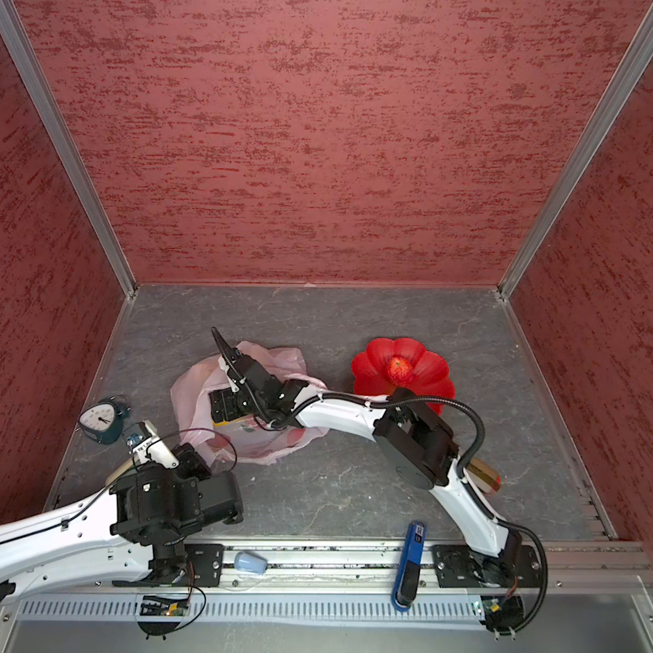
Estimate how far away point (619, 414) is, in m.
0.838
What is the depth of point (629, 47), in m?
0.776
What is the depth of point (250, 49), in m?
0.768
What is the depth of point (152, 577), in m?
0.658
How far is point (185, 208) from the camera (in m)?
1.051
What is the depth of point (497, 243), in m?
1.150
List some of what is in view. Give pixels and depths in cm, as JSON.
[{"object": "green alarm clock", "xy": [102, 421], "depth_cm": 90.3}, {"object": "front aluminium rail", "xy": [293, 567], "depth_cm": 76.7}, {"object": "blue black handheld device", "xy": [406, 585], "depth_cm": 69.4}]
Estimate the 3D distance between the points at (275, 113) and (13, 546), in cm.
86.3
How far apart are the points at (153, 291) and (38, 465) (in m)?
0.566
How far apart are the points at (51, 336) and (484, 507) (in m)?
0.928
